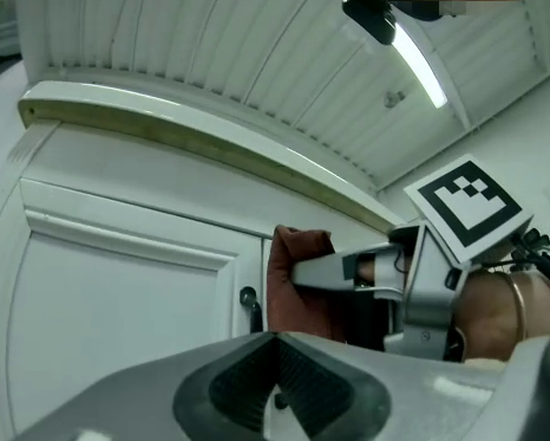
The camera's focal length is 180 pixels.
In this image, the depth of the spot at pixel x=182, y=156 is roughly twenty centimetres.
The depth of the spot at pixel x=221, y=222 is nineteen centimetres.
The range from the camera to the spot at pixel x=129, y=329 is ten centimetres.
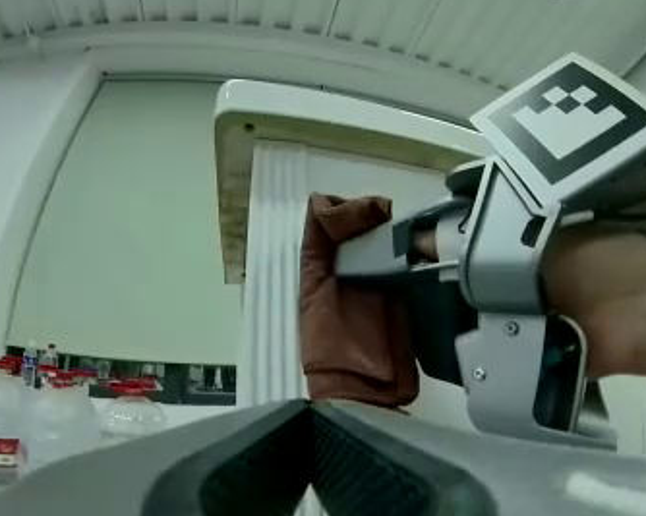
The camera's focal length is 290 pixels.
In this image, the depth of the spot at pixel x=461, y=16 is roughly one hundred seventy-six centimetres.
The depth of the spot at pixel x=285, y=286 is twenty-two centimetres.
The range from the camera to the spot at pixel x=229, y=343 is one hundred twenty-seven centimetres.
